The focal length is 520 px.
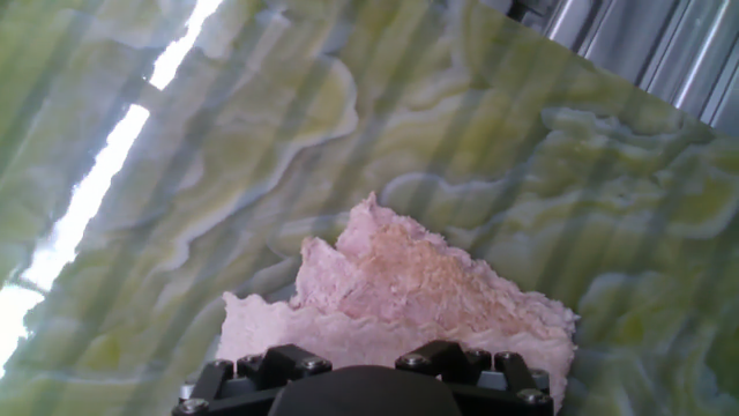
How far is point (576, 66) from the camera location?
11.25 inches

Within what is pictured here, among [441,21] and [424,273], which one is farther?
[441,21]

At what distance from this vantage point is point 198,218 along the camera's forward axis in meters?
0.269

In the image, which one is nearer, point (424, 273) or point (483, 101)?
point (424, 273)

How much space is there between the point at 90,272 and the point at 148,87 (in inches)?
3.86

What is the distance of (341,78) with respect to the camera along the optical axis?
0.277 m

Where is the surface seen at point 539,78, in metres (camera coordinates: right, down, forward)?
(0.091, -0.068, 0.284)

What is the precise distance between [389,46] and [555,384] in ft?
0.607

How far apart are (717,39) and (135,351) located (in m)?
0.355

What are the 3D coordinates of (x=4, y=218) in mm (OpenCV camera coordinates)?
(-185, 8, 262)

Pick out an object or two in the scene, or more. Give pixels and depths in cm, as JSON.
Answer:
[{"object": "cloth", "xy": [393, 277], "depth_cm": 25.2}, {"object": "table", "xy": [520, 172], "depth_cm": 28.1}]

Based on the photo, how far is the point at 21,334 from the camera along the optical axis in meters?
0.260

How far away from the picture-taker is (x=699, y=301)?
0.282m

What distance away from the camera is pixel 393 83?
27.9 cm

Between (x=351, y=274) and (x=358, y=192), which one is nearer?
(x=351, y=274)

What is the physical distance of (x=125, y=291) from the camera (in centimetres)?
26.4

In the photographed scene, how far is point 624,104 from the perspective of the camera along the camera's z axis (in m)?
0.286

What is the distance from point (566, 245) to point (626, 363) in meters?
0.069
